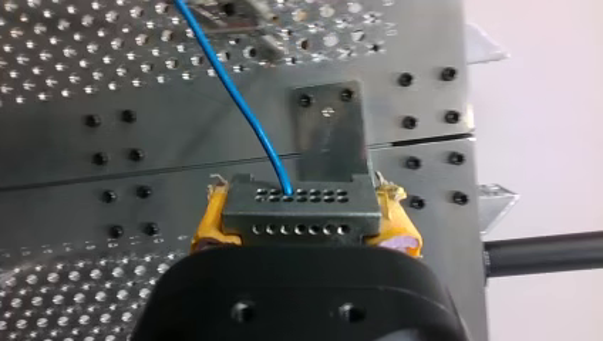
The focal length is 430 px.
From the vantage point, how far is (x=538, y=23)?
12.72 inches

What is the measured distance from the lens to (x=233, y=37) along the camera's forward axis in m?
0.34

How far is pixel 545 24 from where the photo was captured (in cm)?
32.3

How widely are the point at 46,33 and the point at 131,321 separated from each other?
0.25m

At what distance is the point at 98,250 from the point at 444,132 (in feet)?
0.98

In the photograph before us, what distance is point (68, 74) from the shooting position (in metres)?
0.36

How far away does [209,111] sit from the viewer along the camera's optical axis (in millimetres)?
349

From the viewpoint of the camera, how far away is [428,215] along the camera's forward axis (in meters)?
0.34

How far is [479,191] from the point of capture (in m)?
0.35

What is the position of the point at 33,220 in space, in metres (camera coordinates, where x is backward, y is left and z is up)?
(-0.367, 0.230, -0.033)

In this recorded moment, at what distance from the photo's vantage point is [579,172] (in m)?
0.35

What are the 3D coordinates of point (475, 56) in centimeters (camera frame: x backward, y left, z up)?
(-33.2, -13.3, 9.8)

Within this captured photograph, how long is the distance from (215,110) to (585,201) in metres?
0.31

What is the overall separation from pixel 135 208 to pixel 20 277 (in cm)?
12.9
